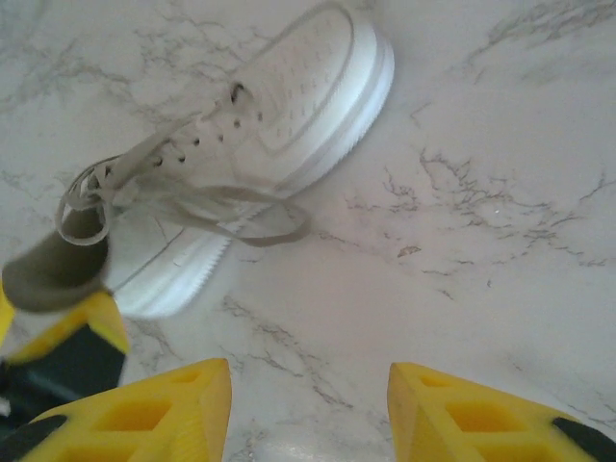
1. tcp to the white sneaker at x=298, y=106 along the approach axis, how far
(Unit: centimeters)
15.7 cm
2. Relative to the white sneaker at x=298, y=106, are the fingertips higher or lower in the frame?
lower
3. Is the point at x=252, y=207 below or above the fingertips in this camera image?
above
